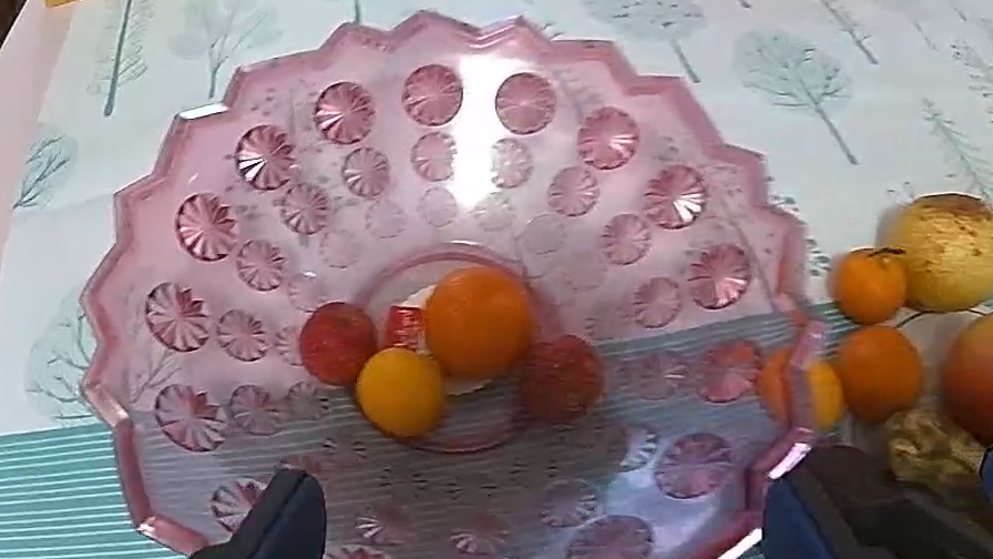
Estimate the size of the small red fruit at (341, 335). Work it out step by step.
Physical size ≈ 3.3 cm
Edge pixels: (314, 376), (359, 309)
Size in the image = √((359 − 314)² + (376 − 309)²) = 81 px
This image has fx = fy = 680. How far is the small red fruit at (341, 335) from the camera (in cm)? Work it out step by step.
Distance from the camera = focal length × physical size / size in the image = 680 × 3.3 / 81 = 27.7 cm
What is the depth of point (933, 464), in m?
0.254
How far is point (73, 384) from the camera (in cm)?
26.4
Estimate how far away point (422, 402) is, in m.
0.254
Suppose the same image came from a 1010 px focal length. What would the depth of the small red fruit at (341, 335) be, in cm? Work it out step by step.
Distance from the camera = focal length × physical size / size in the image = 1010 × 3.3 / 81 = 41.1 cm
